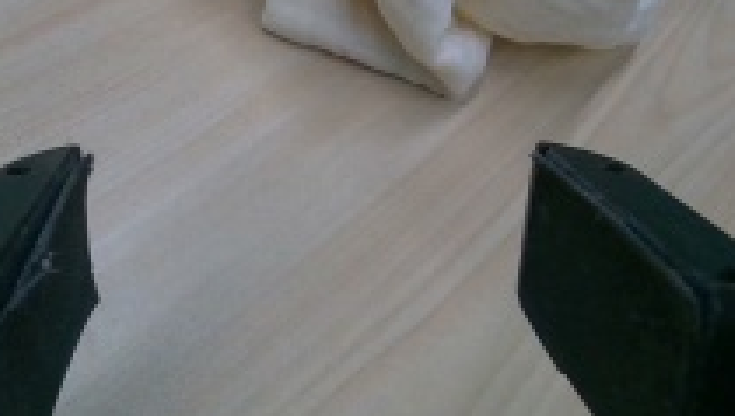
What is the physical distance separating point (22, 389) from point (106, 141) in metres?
0.105

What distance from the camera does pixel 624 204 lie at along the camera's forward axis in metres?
0.088

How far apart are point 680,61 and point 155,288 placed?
0.637 feet

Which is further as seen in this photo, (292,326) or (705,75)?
(705,75)

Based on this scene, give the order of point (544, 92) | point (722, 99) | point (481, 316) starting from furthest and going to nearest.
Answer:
point (722, 99)
point (544, 92)
point (481, 316)

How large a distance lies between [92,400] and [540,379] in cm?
9.8

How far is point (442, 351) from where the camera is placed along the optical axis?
0.573 feet

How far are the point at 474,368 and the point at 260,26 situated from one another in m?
0.102

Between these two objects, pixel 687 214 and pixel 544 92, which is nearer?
pixel 687 214

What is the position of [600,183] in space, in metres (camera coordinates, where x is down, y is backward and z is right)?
(-0.003, -0.093, 0.026)

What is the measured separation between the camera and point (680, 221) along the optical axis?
85mm

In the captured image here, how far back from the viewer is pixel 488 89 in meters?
0.223

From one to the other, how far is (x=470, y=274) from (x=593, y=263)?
0.324 ft

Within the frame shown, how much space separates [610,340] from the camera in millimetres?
87

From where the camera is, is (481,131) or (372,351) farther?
(481,131)

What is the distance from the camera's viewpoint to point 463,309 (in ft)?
0.597

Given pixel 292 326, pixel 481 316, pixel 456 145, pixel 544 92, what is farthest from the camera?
pixel 544 92

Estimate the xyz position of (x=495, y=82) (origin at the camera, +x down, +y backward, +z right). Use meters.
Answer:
(-0.036, -0.225, 0.036)

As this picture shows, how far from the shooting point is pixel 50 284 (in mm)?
77

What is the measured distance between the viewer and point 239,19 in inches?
7.89

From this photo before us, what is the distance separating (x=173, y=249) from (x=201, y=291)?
0.011m

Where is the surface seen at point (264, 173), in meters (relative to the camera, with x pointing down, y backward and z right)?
(-0.008, -0.179, -0.025)

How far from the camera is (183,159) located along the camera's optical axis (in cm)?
17.1
